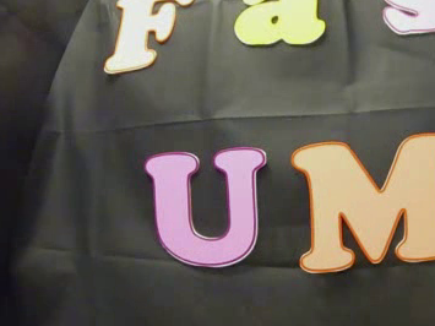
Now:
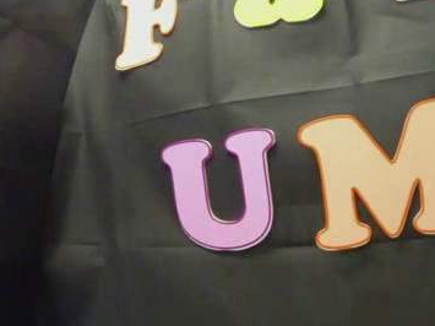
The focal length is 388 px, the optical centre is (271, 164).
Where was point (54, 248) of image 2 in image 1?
[24, 251]
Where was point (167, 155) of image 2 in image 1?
[151, 165]
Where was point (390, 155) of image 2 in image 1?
[378, 184]
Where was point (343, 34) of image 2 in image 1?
[342, 62]
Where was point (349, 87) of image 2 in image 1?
[344, 115]
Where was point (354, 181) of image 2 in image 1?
[342, 207]
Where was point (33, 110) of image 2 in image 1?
[15, 105]
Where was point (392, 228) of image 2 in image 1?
[375, 254]
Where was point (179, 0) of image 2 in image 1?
[178, 8]
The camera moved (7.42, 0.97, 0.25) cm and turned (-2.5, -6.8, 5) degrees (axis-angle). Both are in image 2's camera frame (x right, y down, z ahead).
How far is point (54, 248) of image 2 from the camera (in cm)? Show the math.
In image 1: (24, 251)
Lens distortion: too large to triangulate
Estimated depth ~ 94.1 cm
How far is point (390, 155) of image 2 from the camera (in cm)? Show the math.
In image 1: (378, 184)
Lens distortion: small
Without the rotation = (378, 184) rotated by (2.5, 6.8, -5) degrees = (430, 156)
Shift in x = 430 - 390 = 40 px
Pixels from centre = 430 - 271 = 159 px
Depth = (focal length * move right - pixels from centre * move ahead) / shift = (388 * 7.42 - 159 * 0.25) / 40 = (2878.96 - 39.75) / 40 = 2839.21 / 40 = 71.0 cm
